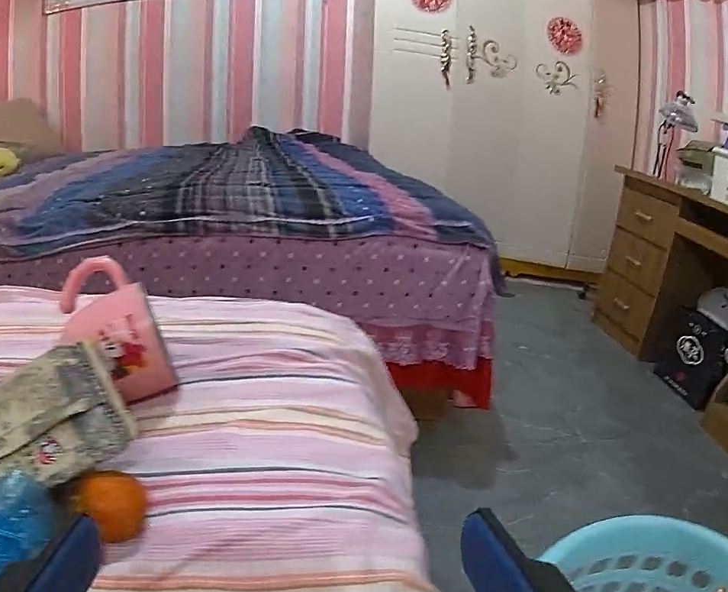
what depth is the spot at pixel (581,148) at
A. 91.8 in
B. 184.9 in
A.
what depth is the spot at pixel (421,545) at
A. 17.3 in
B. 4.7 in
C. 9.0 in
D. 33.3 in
C.
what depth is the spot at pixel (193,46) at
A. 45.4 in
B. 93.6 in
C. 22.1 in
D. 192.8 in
B.
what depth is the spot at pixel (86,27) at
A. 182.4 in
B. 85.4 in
B.
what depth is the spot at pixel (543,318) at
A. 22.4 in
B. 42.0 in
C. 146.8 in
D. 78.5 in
D.
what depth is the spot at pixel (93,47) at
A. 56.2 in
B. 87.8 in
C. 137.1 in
B.
